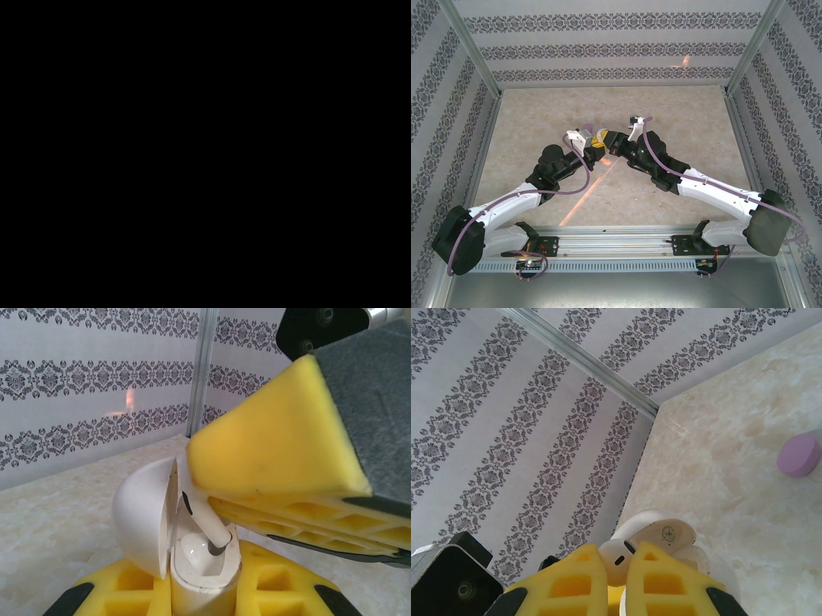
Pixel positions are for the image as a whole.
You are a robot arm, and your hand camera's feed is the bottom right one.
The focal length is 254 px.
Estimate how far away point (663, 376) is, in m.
0.730
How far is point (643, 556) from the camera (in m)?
0.081
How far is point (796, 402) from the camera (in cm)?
40.4
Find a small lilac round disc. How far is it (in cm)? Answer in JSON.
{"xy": [799, 455], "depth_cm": 33.4}
